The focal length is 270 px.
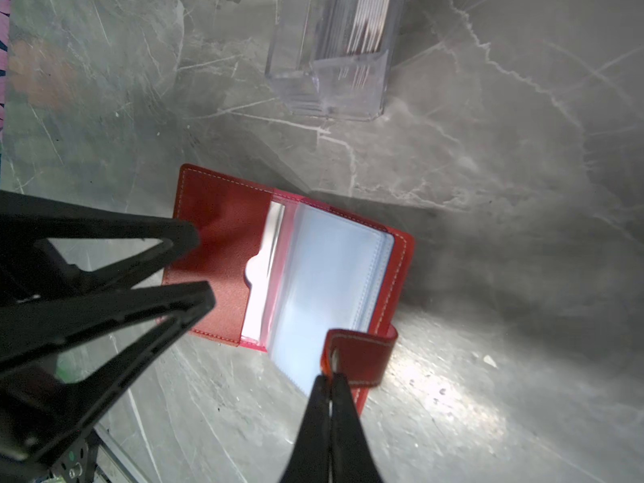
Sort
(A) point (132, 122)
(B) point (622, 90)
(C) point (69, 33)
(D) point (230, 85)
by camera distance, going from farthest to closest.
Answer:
(C) point (69, 33) → (A) point (132, 122) → (D) point (230, 85) → (B) point (622, 90)

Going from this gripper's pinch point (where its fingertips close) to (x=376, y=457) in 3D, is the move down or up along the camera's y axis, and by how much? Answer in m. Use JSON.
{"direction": "down", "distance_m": 0.071}

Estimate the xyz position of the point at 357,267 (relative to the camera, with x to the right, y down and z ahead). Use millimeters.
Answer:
(18, 12, 136)

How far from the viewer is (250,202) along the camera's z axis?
0.517 feet

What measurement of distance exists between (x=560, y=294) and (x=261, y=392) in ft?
0.616

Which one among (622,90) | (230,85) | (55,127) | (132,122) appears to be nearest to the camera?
(622,90)

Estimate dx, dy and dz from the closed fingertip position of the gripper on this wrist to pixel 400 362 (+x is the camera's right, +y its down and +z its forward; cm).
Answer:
(4.3, 1.5, 5.7)

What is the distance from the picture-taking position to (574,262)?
0.380 feet

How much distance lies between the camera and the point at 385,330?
131 millimetres

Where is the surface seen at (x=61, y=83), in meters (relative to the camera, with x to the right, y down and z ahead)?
(-0.304, -0.174, 0.320)

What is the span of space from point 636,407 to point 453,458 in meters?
0.080

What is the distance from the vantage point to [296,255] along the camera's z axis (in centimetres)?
15.5

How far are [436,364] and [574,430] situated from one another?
59 millimetres

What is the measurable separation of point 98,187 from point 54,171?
0.329 feet

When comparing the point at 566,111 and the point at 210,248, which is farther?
the point at 210,248

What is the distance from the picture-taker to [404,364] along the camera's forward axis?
152 millimetres

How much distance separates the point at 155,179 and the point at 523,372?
0.960 feet

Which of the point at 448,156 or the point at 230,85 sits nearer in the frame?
the point at 448,156

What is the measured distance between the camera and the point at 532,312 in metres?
0.124

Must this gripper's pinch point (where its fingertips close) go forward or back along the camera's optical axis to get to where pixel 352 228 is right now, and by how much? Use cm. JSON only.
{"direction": "forward", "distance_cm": 3.9}

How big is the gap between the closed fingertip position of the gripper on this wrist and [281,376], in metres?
0.108

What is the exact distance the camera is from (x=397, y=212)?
0.149 meters

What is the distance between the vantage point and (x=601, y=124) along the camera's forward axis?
10.9 cm

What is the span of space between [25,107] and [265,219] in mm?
445

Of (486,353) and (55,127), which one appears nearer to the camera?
(486,353)

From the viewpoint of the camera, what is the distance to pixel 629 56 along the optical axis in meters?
0.104

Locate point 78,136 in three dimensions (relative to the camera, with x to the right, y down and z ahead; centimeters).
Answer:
(-27.2, -11.0, 30.6)
